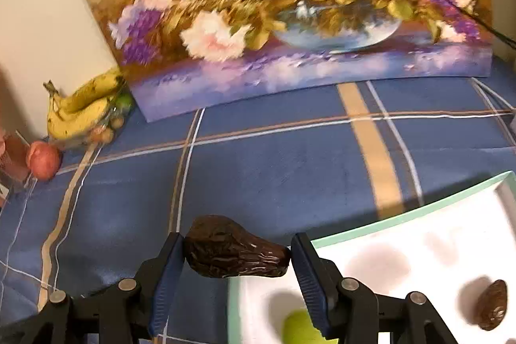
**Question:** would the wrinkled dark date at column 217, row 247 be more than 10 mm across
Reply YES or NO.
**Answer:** YES

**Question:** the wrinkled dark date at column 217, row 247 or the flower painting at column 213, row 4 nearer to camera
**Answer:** The wrinkled dark date

